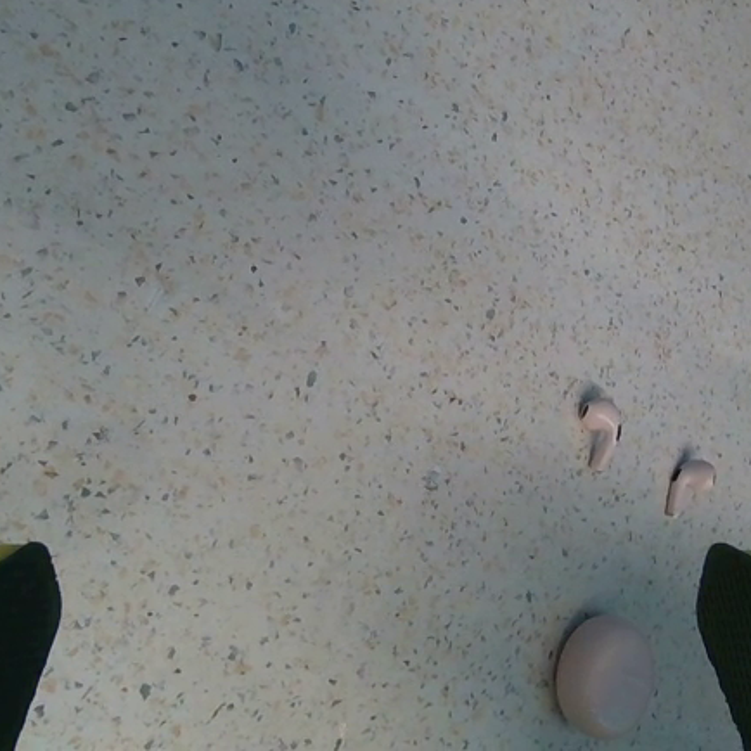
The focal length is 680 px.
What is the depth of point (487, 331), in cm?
27.2
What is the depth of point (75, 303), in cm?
18.9
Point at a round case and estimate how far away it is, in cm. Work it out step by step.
Location: (604, 677)
Opposite edges: (555, 653), (650, 697)
Apparent size = √((650 - 555)² + (697 - 653)²) = 105 px
Actual size ≈ 4.6 cm
Distance = focal length × actual size / apparent size = 680 × 4.6 / 105 = 29.8 cm
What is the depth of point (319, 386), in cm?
23.0
